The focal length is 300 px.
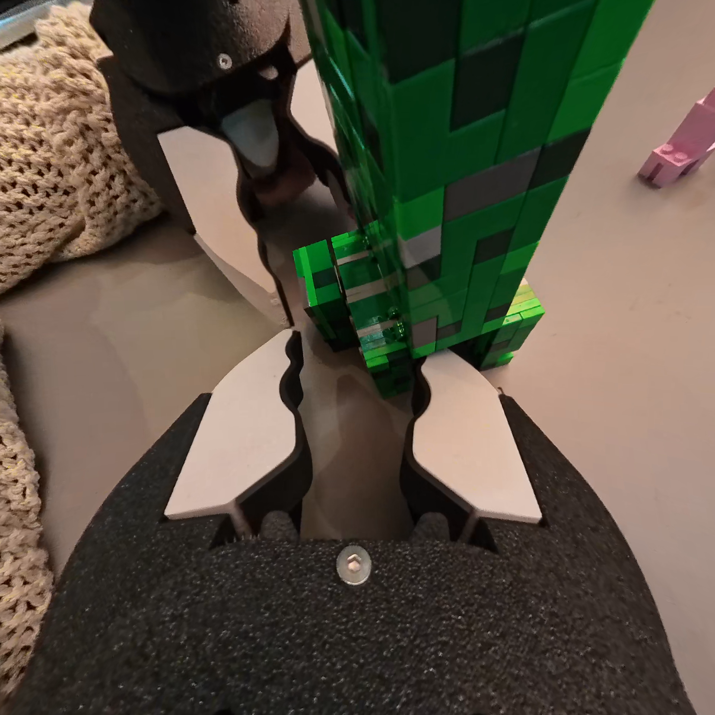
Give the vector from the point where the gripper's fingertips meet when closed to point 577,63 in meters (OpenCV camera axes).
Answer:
(0.028, -0.028, -0.105)

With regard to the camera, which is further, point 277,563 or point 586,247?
point 586,247

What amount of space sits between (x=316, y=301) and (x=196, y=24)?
0.12m

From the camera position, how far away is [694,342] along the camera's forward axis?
135 millimetres

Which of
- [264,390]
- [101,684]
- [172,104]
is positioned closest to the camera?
[101,684]

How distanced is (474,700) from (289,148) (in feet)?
0.71

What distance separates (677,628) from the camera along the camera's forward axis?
0.10 meters

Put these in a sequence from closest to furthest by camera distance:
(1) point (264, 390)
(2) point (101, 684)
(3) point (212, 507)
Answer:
(2) point (101, 684), (3) point (212, 507), (1) point (264, 390)

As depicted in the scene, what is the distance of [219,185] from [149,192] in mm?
130

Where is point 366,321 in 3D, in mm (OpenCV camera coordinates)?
(3, -14, 115)

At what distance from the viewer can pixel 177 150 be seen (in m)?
0.12

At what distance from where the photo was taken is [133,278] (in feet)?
0.73

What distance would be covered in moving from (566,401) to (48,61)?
329 millimetres

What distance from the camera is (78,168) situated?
0.20 meters

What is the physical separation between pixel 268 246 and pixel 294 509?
16.6cm

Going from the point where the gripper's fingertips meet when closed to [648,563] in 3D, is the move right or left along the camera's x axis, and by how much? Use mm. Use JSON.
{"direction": "right", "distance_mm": 107}

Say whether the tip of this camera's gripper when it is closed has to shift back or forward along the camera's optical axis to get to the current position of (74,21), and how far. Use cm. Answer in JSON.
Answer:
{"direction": "forward", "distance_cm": 2.2}

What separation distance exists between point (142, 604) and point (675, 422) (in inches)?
7.22

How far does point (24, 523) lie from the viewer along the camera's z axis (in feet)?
0.52

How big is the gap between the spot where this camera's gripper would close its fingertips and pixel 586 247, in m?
0.13

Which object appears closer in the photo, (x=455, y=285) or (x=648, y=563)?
(x=455, y=285)

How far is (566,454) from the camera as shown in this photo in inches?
5.06

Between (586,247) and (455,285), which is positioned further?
(586,247)

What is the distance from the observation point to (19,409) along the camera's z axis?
0.20 meters

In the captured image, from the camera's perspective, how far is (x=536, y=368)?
0.472 ft

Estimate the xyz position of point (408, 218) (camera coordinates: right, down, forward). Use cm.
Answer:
(0.9, -2.5, 5.3)

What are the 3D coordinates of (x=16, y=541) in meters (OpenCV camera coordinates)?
(-0.155, 0.084, 0.137)
